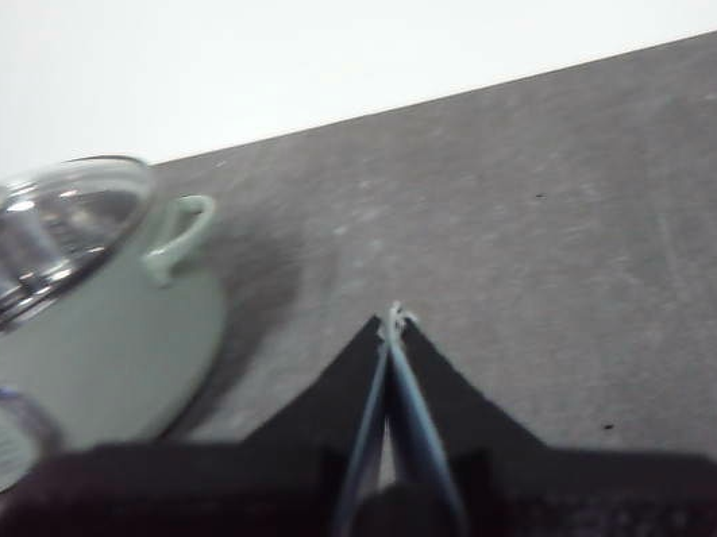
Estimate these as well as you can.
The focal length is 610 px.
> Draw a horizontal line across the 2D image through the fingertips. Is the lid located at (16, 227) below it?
No.
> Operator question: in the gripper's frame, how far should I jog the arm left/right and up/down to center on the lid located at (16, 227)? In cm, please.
Left: 28.0 cm / down: 10.3 cm.
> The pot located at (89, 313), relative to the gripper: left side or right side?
Left.
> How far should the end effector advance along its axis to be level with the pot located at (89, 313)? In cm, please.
18.8 cm.
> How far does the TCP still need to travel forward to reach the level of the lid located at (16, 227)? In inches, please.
12.0 in.
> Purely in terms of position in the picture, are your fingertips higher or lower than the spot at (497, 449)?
Higher.
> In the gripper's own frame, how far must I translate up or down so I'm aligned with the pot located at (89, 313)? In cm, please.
Down: 10.7 cm.
